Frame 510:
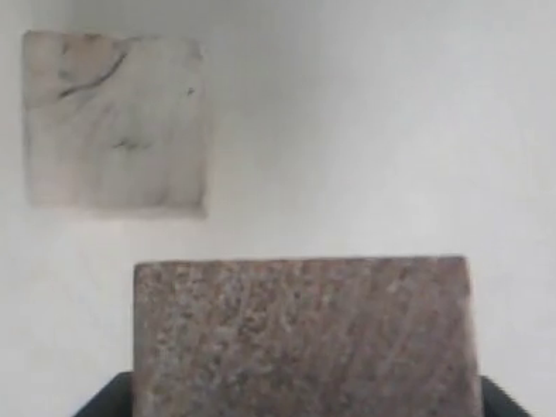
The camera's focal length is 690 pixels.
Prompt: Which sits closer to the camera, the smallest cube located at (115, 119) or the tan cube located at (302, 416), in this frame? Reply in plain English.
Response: Comparing the smallest cube located at (115, 119) and the tan cube located at (302, 416), the smaller distance from the camera belongs to the tan cube.

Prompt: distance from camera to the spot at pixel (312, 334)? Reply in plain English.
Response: The camera sees the spot at pixel (312, 334) at a depth of 9 cm.

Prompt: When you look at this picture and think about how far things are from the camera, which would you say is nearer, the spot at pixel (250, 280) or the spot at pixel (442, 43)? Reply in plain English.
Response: In this photo, of the spot at pixel (250, 280) and the spot at pixel (442, 43), the one closer to the camera is the spot at pixel (250, 280).

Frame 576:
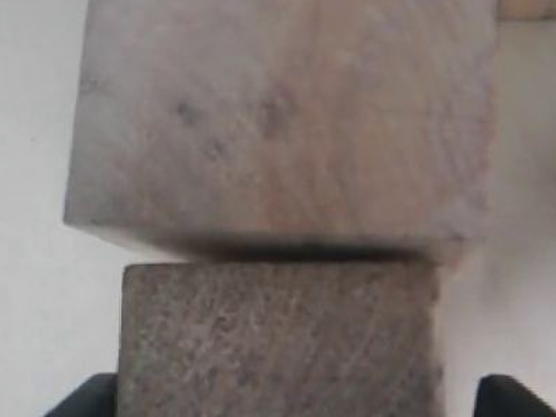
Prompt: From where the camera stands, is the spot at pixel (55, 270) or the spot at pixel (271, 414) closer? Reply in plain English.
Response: Comparing the spot at pixel (55, 270) and the spot at pixel (271, 414), the smaller distance from the camera belongs to the spot at pixel (271, 414).

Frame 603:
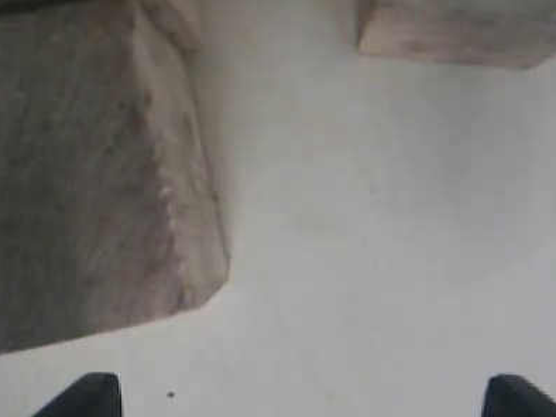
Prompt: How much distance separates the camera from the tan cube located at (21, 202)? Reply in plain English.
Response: Seen from the camera, the tan cube located at (21, 202) lies at a depth of 10 cm.

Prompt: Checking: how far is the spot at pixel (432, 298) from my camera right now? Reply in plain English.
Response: The z-distance from the camera to the spot at pixel (432, 298) is 15 cm.

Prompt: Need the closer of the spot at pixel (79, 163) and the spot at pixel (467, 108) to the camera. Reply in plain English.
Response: Between the spot at pixel (79, 163) and the spot at pixel (467, 108), the lens is nearest to the spot at pixel (79, 163).

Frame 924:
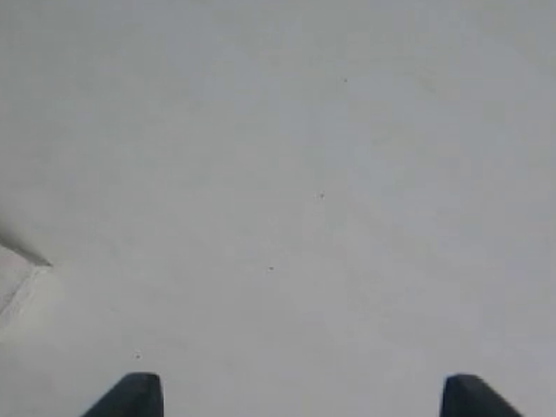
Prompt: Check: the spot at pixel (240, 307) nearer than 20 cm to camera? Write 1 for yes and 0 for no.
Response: 0

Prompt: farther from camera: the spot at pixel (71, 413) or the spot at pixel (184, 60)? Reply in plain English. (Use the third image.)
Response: In terms of distance to the camera, between the spot at pixel (71, 413) and the spot at pixel (184, 60) the larger belongs to the spot at pixel (184, 60).

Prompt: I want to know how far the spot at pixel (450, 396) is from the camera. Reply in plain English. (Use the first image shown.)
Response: From where the picture was taken, the spot at pixel (450, 396) is about 9 cm away.

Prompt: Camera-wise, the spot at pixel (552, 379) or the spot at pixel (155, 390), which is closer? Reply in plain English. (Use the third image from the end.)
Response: Between the spot at pixel (552, 379) and the spot at pixel (155, 390), the lens is nearest to the spot at pixel (155, 390).

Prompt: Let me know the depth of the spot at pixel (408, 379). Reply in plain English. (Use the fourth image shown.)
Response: The depth of the spot at pixel (408, 379) is 34 cm.

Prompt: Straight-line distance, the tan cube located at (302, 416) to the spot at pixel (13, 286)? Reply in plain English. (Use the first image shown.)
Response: As the crow flies, the tan cube located at (302, 416) to the spot at pixel (13, 286) is 12 cm.

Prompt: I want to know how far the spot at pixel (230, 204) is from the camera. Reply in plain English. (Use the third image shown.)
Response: The camera sees the spot at pixel (230, 204) at a depth of 16 cm.

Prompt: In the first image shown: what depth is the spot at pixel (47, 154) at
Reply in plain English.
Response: The camera sees the spot at pixel (47, 154) at a depth of 15 cm.

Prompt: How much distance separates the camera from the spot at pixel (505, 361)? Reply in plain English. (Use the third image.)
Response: The spot at pixel (505, 361) appears at a camera distance of 15 cm.

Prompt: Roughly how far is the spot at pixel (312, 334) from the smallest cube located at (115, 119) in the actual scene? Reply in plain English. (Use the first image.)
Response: The smallest cube located at (115, 119) lies at a distance from the spot at pixel (312, 334) of about 8 cm.

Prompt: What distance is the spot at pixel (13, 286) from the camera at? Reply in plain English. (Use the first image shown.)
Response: The z-distance from the camera to the spot at pixel (13, 286) is 19 cm.

